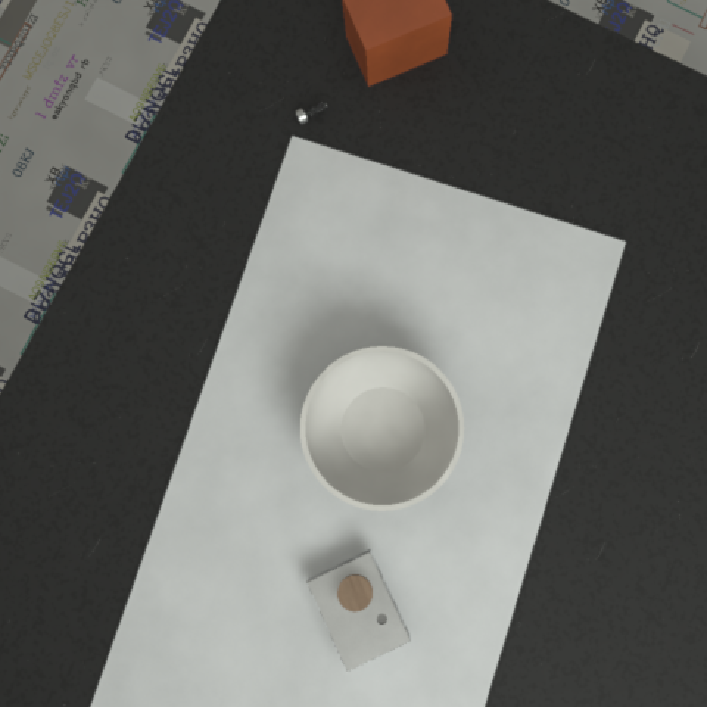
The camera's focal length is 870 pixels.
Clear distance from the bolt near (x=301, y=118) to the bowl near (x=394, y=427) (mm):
192 millimetres
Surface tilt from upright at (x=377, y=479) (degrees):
47 deg
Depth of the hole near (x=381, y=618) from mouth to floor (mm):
5 millimetres
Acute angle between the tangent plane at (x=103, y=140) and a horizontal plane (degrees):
0 deg
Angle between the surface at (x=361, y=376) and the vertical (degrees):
40 deg
